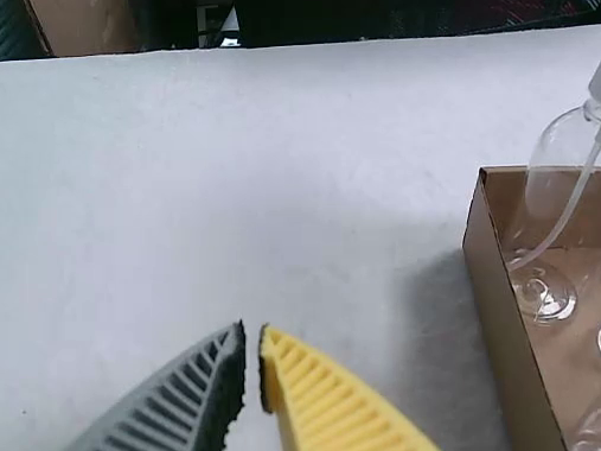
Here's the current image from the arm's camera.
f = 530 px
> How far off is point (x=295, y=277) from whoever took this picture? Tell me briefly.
About 10.9 inches.
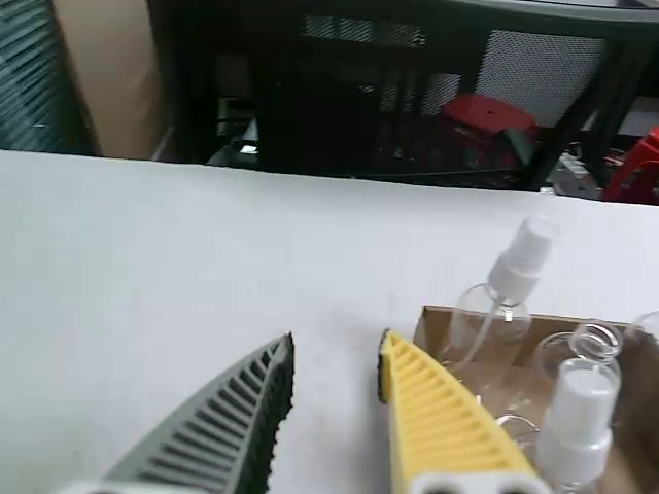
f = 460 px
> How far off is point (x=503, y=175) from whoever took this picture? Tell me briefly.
About 26.0 inches.
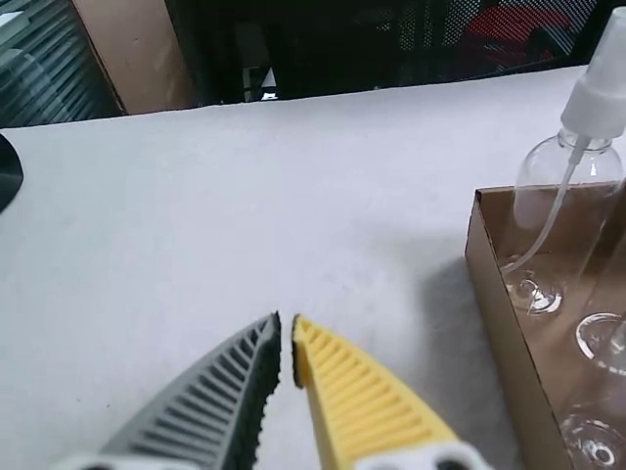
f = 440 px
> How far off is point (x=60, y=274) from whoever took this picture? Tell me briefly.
About 12.2 inches.
